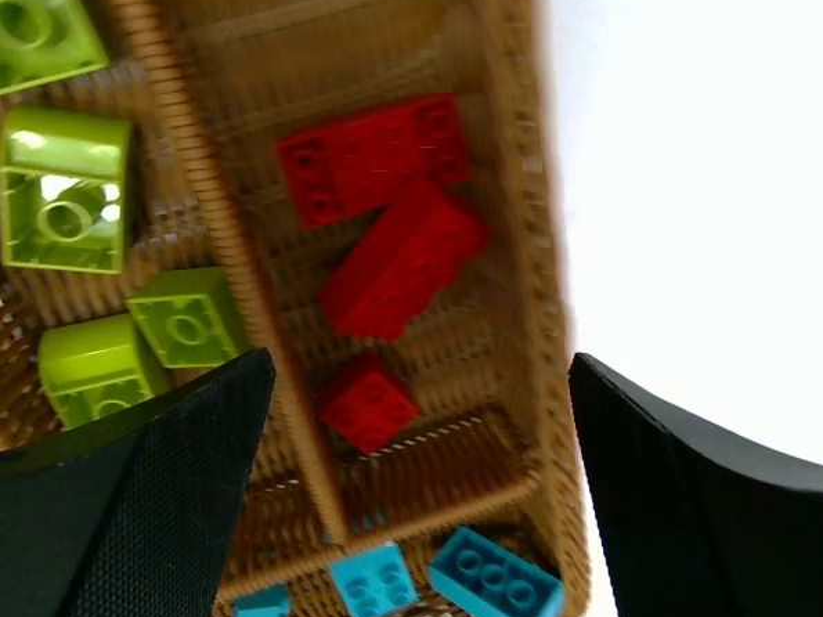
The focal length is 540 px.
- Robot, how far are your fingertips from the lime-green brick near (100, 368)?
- 4.9 in from the fingertips.
